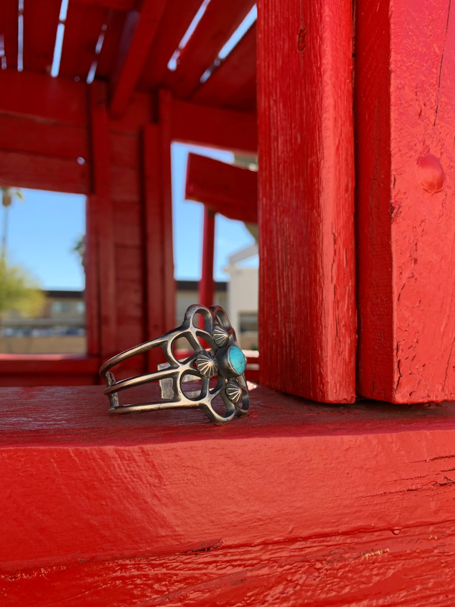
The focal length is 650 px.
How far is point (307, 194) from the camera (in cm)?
82.3
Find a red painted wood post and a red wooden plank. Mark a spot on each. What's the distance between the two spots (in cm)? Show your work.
Red painted wood post: at (158, 227), depth ≈ 195.8 cm
Red wooden plank: at (104, 220), depth ≈ 191.3 cm
Difference across the image ≈ 15.6 cm
Depth difference = 195.8 - 191.3 = 4.5 cm
Total distance = √(difference across the image² + depth difference²) = √(15.6² + 4.5²) = 16.2 cm
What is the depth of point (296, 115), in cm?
83.6
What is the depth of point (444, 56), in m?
0.816
